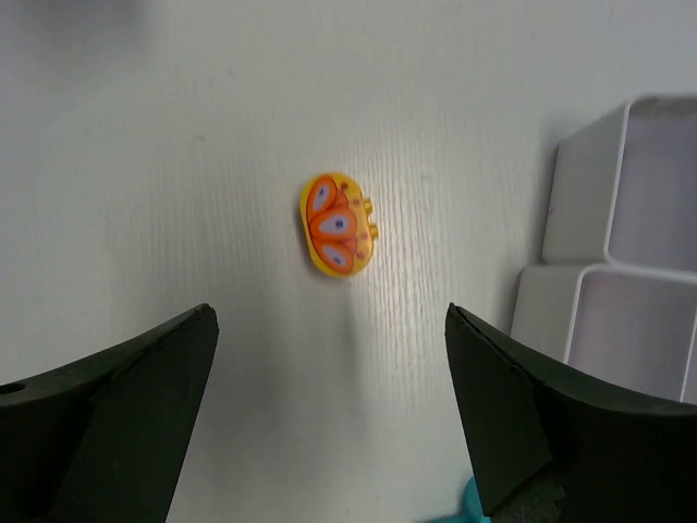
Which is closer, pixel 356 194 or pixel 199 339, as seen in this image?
pixel 199 339

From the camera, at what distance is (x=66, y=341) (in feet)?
0.902

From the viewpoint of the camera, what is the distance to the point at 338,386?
284mm

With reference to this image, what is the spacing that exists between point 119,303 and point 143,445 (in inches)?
8.19

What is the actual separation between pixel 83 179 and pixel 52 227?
37 mm

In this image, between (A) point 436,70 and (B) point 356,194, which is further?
(A) point 436,70

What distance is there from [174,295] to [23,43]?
19.2 cm

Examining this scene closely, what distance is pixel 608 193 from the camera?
0.229 metres

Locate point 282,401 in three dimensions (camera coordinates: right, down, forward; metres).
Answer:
(-0.044, 0.088, 0.282)

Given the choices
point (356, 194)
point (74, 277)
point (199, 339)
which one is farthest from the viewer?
point (74, 277)

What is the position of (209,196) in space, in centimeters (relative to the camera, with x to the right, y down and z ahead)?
(-9.2, -4.7, 28.1)

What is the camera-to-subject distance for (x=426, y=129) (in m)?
0.290

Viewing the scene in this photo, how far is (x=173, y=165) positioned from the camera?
28.0cm

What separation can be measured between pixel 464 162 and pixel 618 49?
5.49 inches

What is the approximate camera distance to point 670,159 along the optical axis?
277 mm

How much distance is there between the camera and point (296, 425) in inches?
11.12

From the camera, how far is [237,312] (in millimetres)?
281

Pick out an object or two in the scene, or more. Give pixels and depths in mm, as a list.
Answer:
- containers [627,251]: 286 mm
